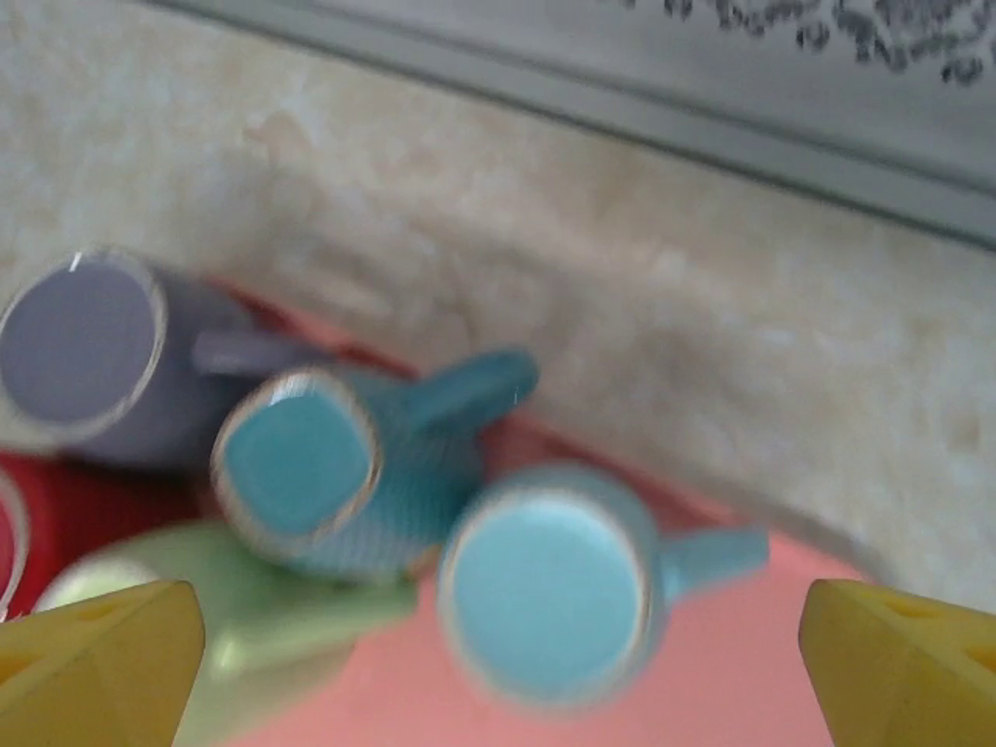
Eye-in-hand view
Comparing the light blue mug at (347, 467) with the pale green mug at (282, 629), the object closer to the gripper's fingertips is the light blue mug.
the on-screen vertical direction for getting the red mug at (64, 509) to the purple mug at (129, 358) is up
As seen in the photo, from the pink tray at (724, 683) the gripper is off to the left.
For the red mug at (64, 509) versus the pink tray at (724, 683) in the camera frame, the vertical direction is up.
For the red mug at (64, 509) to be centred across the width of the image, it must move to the right.
